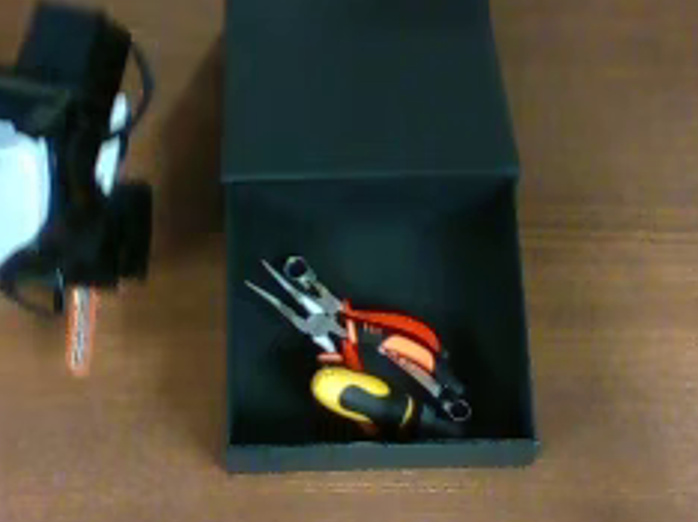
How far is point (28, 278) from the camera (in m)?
0.81
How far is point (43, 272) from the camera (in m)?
0.81
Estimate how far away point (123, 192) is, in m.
0.82
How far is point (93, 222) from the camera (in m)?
0.77
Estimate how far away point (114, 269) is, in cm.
80.9
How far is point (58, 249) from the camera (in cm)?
76.6
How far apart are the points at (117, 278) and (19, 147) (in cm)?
21.3
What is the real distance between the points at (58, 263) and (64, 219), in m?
0.08
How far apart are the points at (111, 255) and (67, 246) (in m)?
0.06
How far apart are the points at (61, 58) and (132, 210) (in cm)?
13.5
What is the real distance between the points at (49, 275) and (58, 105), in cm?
19.3
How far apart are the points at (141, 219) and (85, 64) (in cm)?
12.8
